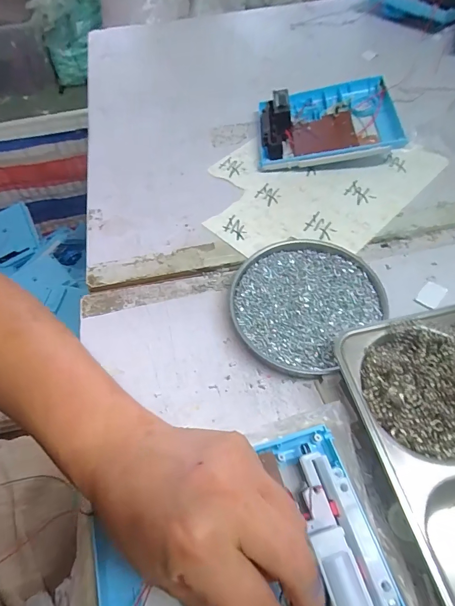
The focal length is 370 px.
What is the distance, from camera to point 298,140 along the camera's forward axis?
45.2cm

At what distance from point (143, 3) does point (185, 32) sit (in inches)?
46.26

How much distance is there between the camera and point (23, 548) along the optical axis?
0.975ft

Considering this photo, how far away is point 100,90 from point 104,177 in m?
0.218

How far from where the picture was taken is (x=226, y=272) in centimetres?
37.6

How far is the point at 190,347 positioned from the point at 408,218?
274 mm

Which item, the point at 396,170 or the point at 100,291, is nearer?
the point at 100,291

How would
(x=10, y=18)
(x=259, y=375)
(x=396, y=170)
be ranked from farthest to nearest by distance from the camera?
(x=10, y=18) > (x=396, y=170) > (x=259, y=375)

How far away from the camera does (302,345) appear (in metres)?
0.322

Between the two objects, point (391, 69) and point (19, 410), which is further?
point (391, 69)

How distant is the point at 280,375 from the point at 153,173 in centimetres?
28.8

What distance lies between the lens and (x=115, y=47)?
24.69 inches

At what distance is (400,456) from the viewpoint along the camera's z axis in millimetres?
251

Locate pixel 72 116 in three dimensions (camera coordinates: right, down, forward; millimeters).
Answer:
(-417, -503, 983)

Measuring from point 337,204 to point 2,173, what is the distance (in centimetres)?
104.0

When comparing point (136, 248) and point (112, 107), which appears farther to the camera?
point (112, 107)

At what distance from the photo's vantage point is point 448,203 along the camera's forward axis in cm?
40.7

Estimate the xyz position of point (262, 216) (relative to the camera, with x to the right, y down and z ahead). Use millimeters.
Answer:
(39, -97, 409)

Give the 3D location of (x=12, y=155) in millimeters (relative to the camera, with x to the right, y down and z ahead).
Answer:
(-604, -415, 1029)

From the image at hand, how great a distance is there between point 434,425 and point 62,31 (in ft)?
6.912

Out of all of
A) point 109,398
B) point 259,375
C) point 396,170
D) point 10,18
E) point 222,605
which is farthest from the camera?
point 10,18

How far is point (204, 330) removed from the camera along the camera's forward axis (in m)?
0.342

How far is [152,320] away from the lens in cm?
35.2
